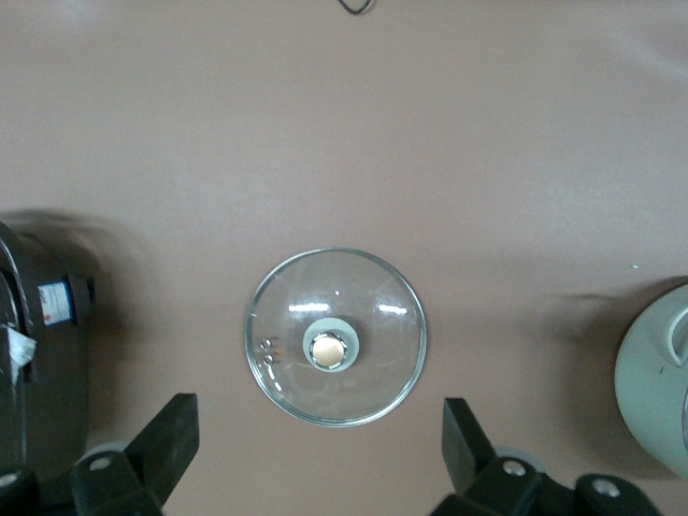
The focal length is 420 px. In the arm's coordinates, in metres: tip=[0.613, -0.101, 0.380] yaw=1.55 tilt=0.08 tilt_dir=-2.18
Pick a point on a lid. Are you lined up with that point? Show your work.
Lid: pixel (375, 323)
Spot straight below the gripper: (360, 297)
Gap right in the picture ~ 0.020 m
Gap up in the picture ~ -0.035 m
Picture right, in the arm's axes = (cos(yaw), sin(yaw)) = (cos(1.55), sin(1.55)) = (0.021, 1.000)
Picture up, in the arm's axes = (-sin(yaw), cos(yaw)) = (-1.000, 0.021)
Move = gap right * picture right + gap up * picture up = 0.020 * (0.021, 1.000) + (-0.035) * (-1.000, 0.021) = (0.035, 0.019) m
Goal = tip + move = (0.613, -0.101) + (0.035, 0.019) = (0.648, -0.082) m
Distance to move = sqrt(0.035**2 + 0.019**2) = 0.040 m
Lined up (within 0.02 m)? 0.040 >= 0.02, so no
